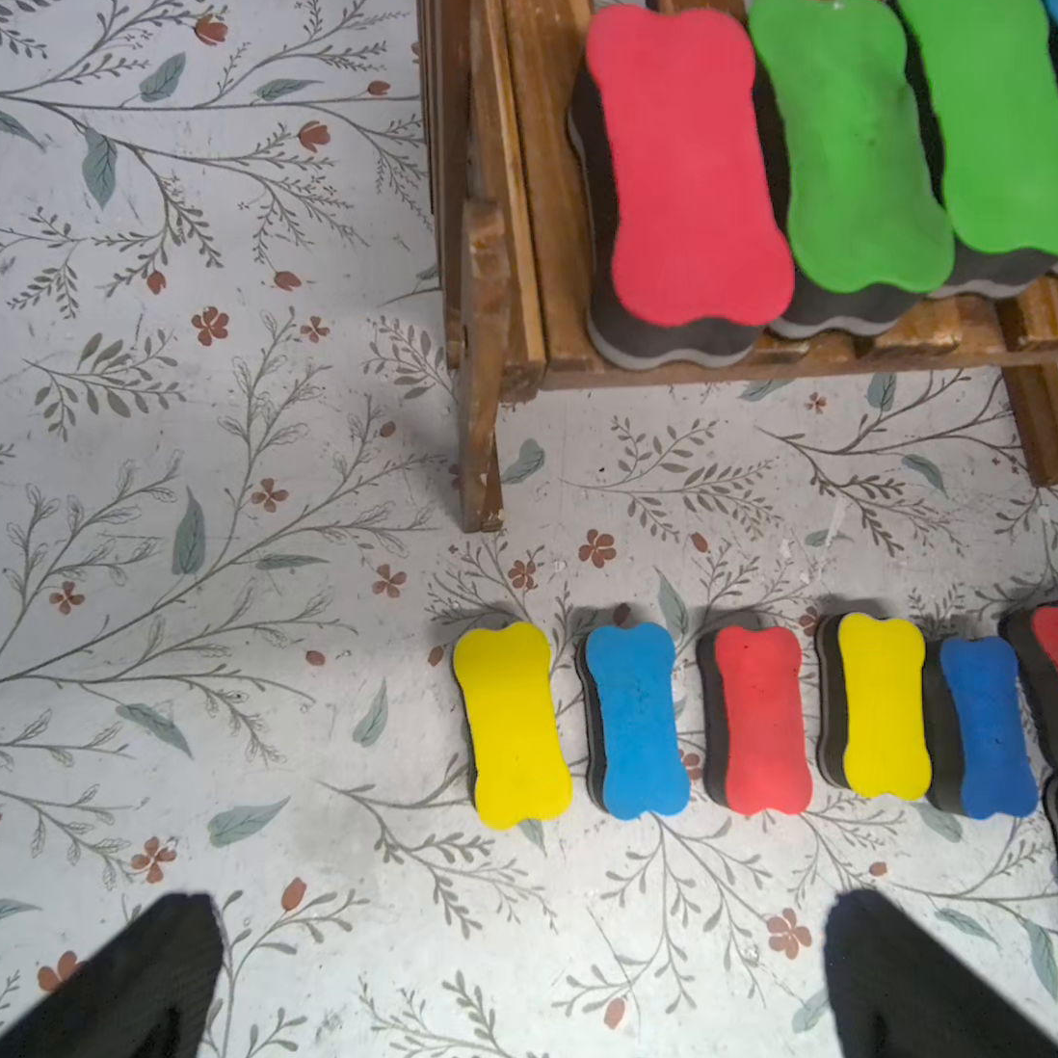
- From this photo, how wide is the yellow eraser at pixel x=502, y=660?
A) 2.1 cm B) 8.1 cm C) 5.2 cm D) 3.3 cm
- D) 3.3 cm
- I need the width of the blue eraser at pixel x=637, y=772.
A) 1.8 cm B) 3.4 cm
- B) 3.4 cm
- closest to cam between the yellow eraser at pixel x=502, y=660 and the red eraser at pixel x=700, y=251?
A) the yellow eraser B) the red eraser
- B) the red eraser
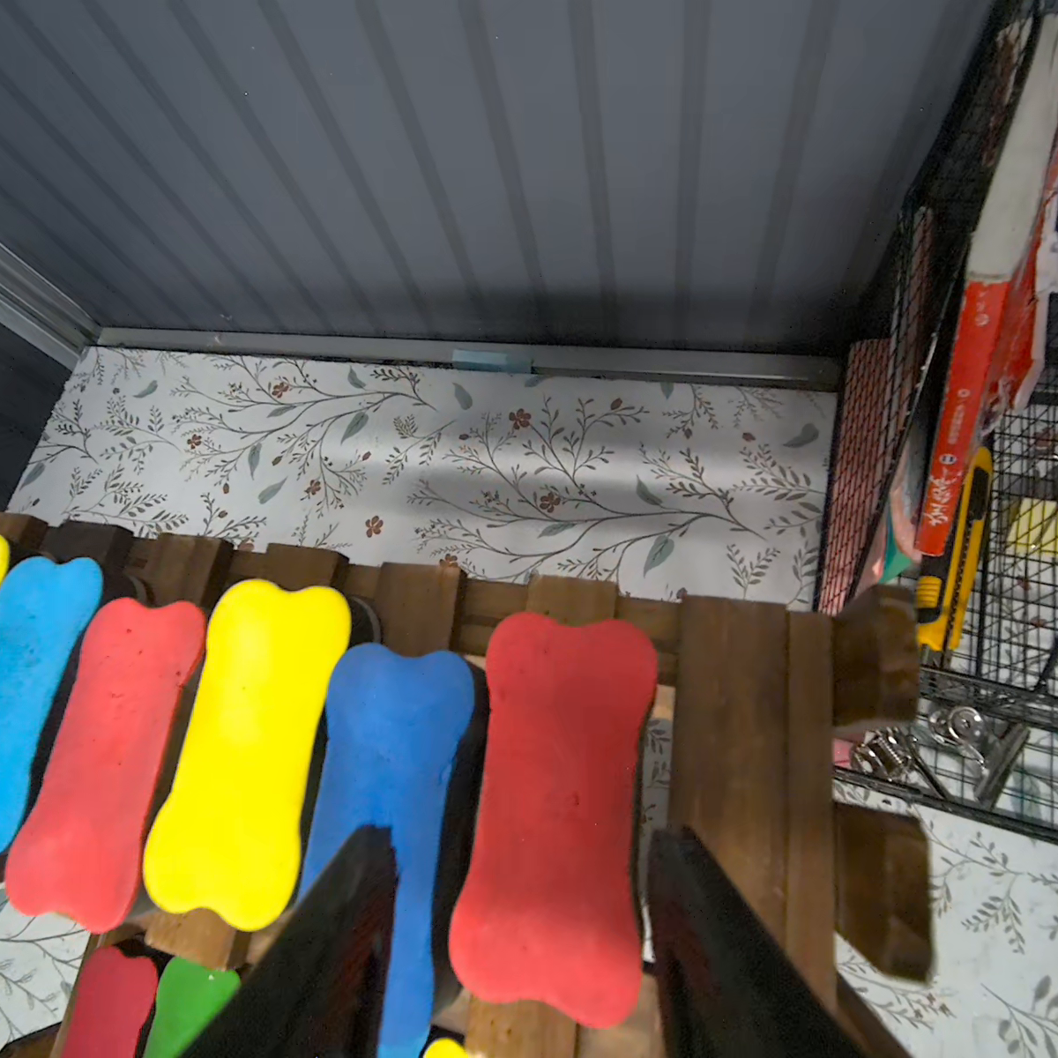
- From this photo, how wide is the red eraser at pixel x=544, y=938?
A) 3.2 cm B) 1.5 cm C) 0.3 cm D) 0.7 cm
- A) 3.2 cm
